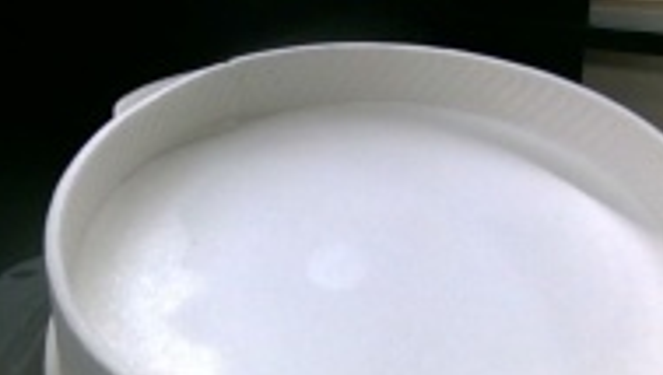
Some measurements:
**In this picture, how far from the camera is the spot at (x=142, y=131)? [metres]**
0.094 m

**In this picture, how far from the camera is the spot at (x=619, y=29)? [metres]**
1.349 m

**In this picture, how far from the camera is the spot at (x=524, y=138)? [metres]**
0.105 m

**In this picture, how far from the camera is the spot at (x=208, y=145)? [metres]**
0.102 m

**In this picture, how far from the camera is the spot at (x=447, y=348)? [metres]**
0.076 m

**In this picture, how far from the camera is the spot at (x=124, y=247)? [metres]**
0.084 m

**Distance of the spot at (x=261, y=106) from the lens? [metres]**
0.112 m

